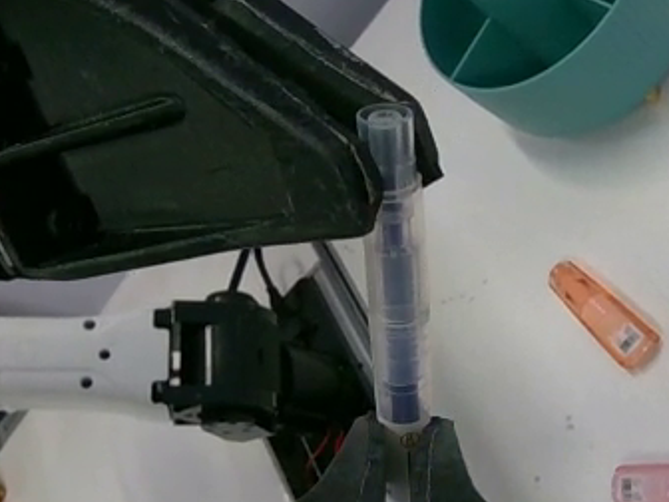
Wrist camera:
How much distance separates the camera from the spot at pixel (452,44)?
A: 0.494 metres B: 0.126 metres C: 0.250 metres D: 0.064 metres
A: 0.494 metres
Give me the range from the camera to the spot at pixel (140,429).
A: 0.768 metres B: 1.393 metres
A: 0.768 metres
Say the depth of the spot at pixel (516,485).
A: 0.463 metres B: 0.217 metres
A: 0.463 metres
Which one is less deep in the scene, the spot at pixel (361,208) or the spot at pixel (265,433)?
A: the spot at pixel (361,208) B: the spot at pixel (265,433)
A: the spot at pixel (361,208)
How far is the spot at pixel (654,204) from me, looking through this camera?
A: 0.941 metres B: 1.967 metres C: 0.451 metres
C: 0.451 metres
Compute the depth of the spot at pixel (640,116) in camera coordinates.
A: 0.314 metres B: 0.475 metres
B: 0.475 metres
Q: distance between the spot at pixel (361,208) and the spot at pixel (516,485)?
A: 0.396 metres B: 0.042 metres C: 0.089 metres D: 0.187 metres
A: 0.396 metres
